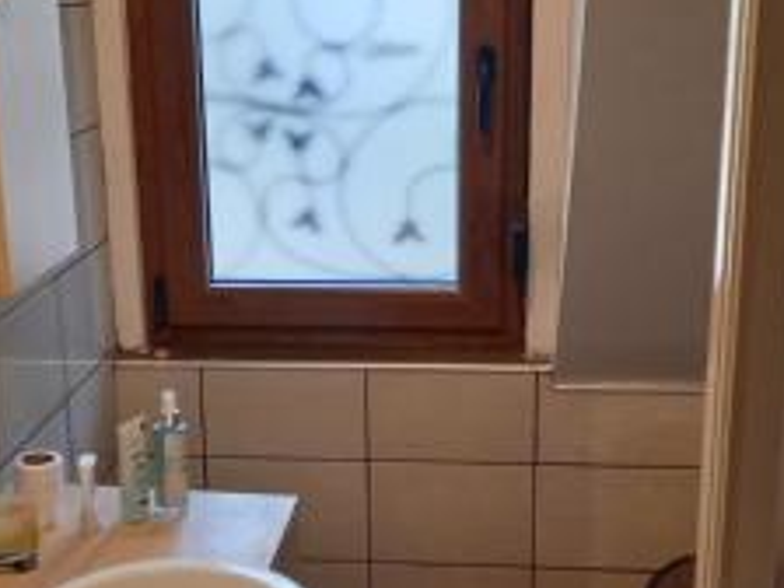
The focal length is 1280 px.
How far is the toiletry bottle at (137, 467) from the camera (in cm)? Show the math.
Edge pixels: (134, 416), (139, 521)
Actual size ≈ 15.8 cm
Apparent size = √((139 − 134)² + (521 − 416)²) = 105 px
Distance from the camera = focal length × actual size ÷ apparent size = 1280 × 15.8 ÷ 105 = 192.6 cm
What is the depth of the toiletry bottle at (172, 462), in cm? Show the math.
Edge pixels: (169, 387), (169, 520)
Actual size ≈ 20.3 cm
Apparent size = 520 − 387 = 133 px
Distance from the camera = focal length × actual size ÷ apparent size = 1280 × 20.3 ÷ 133 = 195.4 cm
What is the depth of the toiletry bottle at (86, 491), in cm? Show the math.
Edge pixels: (86, 451), (86, 532)
Actual size ≈ 12.1 cm
Apparent size = 532 − 451 = 81 px
Distance from the camera = focal length × actual size ÷ apparent size = 1280 × 12.1 ÷ 81 = 191.2 cm
